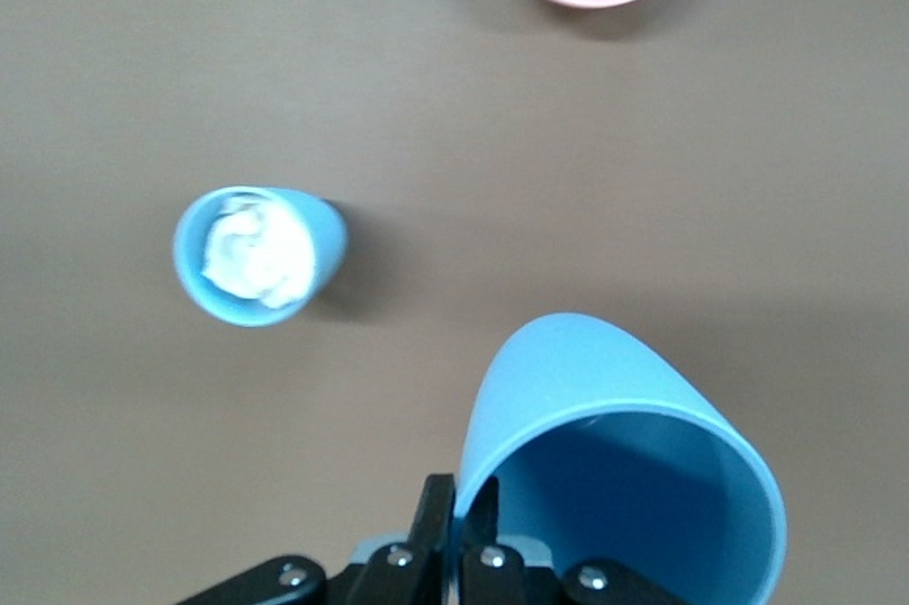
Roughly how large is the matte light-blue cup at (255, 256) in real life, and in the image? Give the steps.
Real size: about 10.3 cm
Edges: (174, 256), (343, 256)
Size in the image = 343 - 174 = 169 px
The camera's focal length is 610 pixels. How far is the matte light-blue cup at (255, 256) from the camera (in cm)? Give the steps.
Distance = focal length * real size / size in the image = 610 * 10.3 / 169 = 37.2 cm
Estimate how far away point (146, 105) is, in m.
0.417
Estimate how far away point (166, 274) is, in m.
0.443
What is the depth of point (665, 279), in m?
0.437
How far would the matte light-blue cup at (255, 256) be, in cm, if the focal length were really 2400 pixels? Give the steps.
Distance = focal length * real size / size in the image = 2400 * 10.3 / 169 = 146.3 cm
